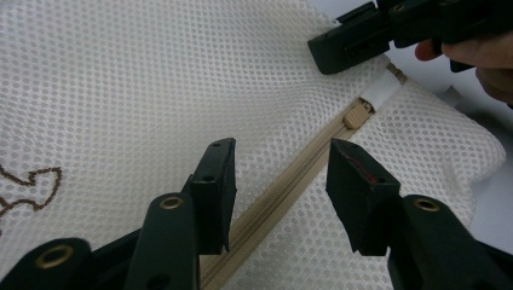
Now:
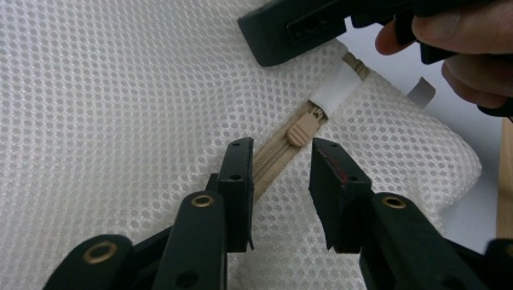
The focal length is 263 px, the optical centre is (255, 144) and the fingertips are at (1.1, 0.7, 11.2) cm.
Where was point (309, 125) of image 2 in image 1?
[361, 114]
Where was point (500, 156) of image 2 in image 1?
out of view
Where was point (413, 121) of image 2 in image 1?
[445, 115]
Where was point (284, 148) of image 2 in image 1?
[343, 129]
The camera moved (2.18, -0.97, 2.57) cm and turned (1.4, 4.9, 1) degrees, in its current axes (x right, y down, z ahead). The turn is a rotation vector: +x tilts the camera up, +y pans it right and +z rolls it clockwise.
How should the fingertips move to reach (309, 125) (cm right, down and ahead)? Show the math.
Same point in image 1: (361, 114)
Lens distortion: small
Corrected for the turn = (361, 114) rotated by (-1.4, -4.9, -1) degrees = (335, 120)
Shift in x = 335 - 309 = 26 px
Pixels from centre = 335 - 255 = 80 px
Depth = (focal length · move right - pixels from centre · move ahead) / shift = (263 · 2.18 - 80 · 2.57) / 26 = (573.34 - 205.6) / 26 = 367.74 / 26 = 14.1 cm
Right of the camera = (x - centre x) · depth / focal length = (309 - 255) · 14.1 / 263 = 2.9 cm
Down from the camera = (y - centre y) · depth / focal length = (125 - 144) · 14.1 / 263 = -1.0 cm
From the fingertips = (right, down, depth) - fingertips = (2.9, -1.0, 14.1) - (1.1, 0.7, 11.2) = (1.8, -1.7, 2.9) cm
Would the fingertips close on that exact spot? no
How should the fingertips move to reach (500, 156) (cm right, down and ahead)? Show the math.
Same point in image 1: out of view, so can't triangulate
Estimated depth ≈ 19.4 cm
Right of the camera ≈ 18.3 cm
Down from the camera ≈ 0.9 cm
From the fingertips = (right, down, depth) - fingertips = (18.3, 0.9, 19.4) - (1.1, 0.7, 11.2) = (17.2, 0.2, 8.2) cm
Would the fingertips close on that exact spot? no
